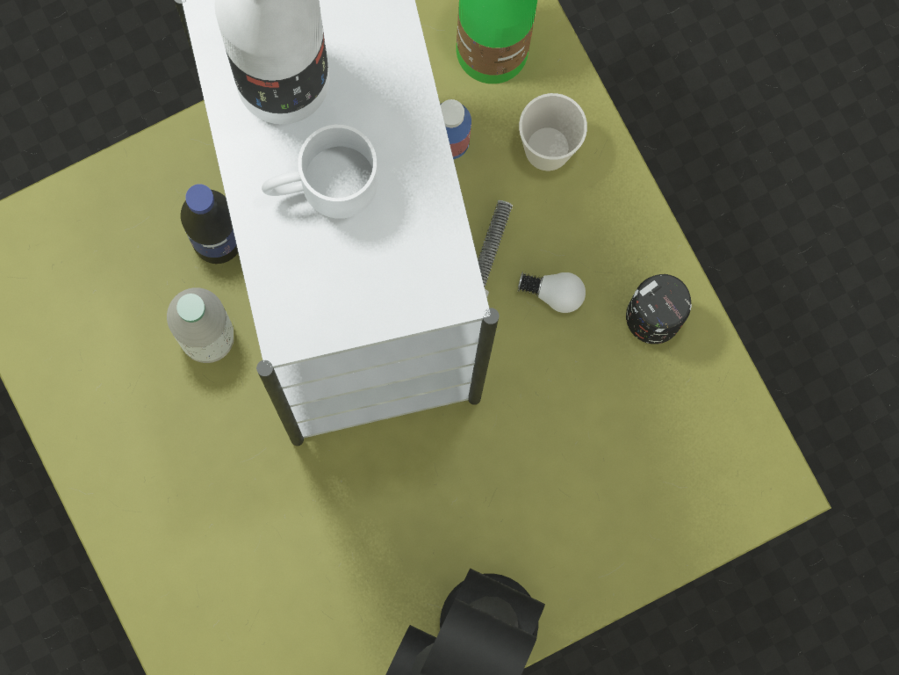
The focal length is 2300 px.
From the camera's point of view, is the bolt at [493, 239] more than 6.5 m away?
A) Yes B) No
B)
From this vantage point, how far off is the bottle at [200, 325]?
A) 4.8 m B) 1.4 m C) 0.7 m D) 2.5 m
D)
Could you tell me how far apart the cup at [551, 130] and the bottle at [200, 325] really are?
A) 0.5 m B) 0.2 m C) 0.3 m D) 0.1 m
A)
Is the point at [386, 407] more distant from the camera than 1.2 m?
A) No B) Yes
B)
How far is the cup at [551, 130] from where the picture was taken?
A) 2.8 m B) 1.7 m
A)
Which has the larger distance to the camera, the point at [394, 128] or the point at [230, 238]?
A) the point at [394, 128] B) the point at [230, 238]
B)
